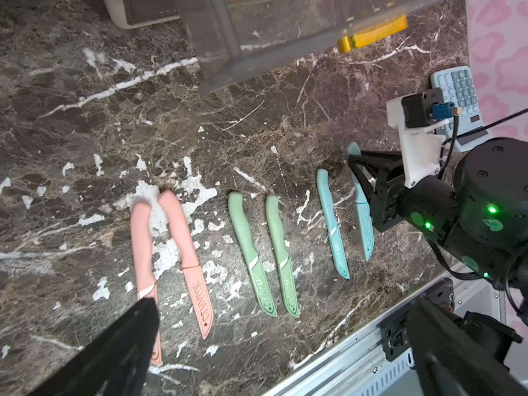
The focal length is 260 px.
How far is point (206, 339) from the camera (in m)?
0.31
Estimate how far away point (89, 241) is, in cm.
25.5
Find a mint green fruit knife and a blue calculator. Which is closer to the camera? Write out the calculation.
Mint green fruit knife: pixel (240, 223), depth ≈ 31.3 cm
Blue calculator: pixel (454, 80), depth ≈ 49.5 cm
Comparison: 31.3 < 49.5
Closer: mint green fruit knife
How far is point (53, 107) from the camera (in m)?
0.24
